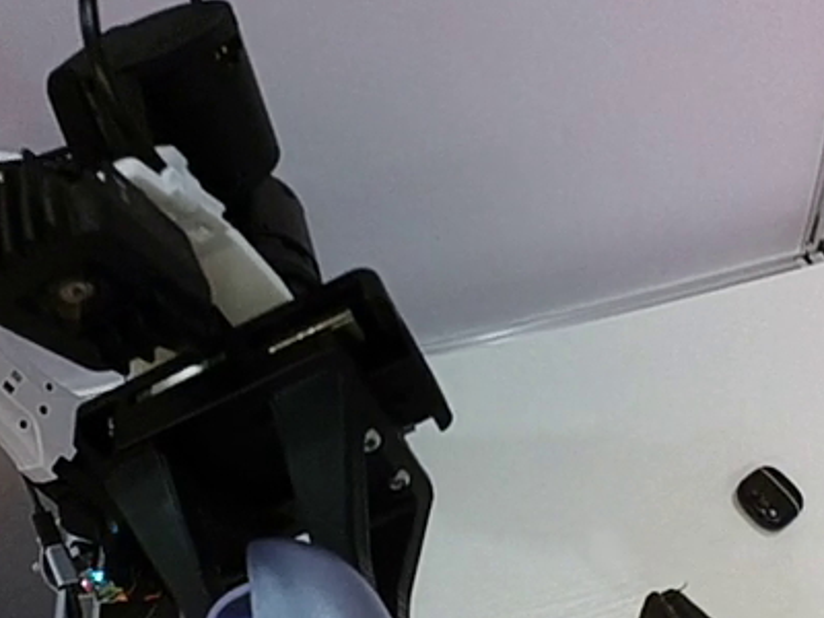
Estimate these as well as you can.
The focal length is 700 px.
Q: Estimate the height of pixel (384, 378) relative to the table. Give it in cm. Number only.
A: 35.2
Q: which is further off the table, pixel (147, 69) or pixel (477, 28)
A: pixel (147, 69)
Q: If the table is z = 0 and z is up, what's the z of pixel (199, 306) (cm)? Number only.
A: 40.3
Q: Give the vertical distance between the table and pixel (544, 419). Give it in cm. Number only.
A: 0.0
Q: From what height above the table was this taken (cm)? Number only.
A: 49.6
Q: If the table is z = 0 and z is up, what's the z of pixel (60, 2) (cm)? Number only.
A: 39.6
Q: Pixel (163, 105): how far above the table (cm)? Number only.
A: 41.8
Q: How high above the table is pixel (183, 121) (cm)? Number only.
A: 41.1
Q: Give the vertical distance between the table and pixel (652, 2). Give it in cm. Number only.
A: 29.1
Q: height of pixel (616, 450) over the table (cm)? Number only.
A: 0.0
